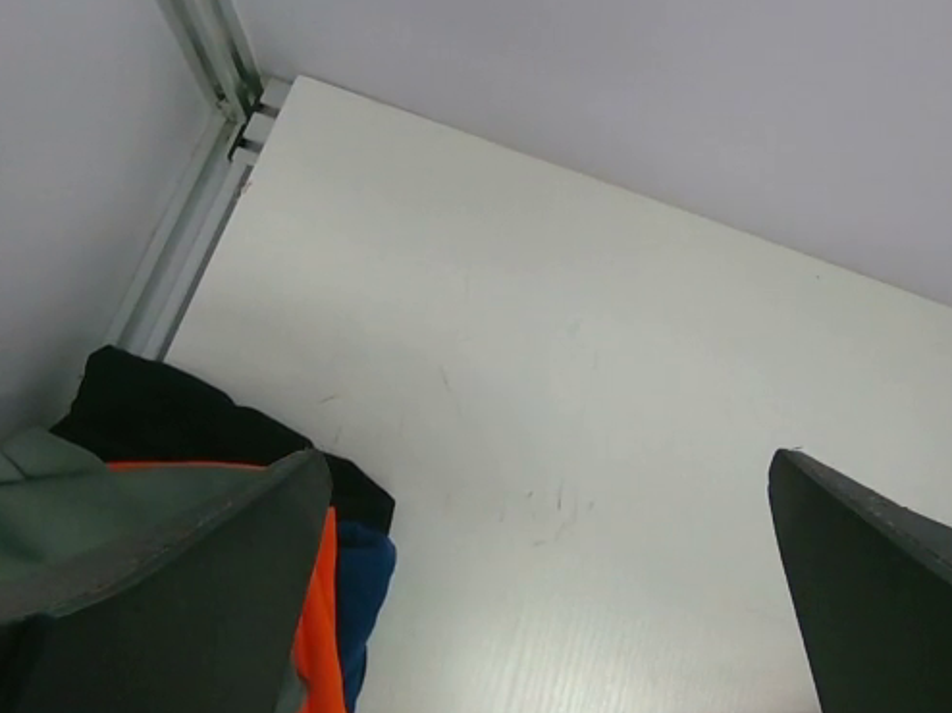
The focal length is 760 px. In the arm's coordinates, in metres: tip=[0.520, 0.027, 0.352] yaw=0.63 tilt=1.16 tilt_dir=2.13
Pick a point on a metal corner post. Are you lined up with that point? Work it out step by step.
Metal corner post: pixel (203, 22)
Spot straight below the gripper: (472, 548)
Gap right in the image ≈ -0.175 m
Gap up in the image ≈ 0.307 m
Image right, in the arm's axes = (cos(yaw), sin(yaw)) = (cos(0.63), sin(0.63)) = (0.808, 0.589)
Image up, in the arm's axes = (-sin(yaw), cos(yaw)) = (-0.589, 0.808)
Move = gap right × image right + gap up × image up = -0.175 × (0.808, 0.589) + 0.307 × (-0.589, 0.808) = (-0.322, 0.145) m
New position = tip + move = (0.520, 0.027) + (-0.322, 0.145) = (0.198, 0.172) m
Distance to move = √((-0.322)² + 0.145²) = 0.353 m
Lined up (within 0.02 m)? 0.353 ≥ 0.02, so no
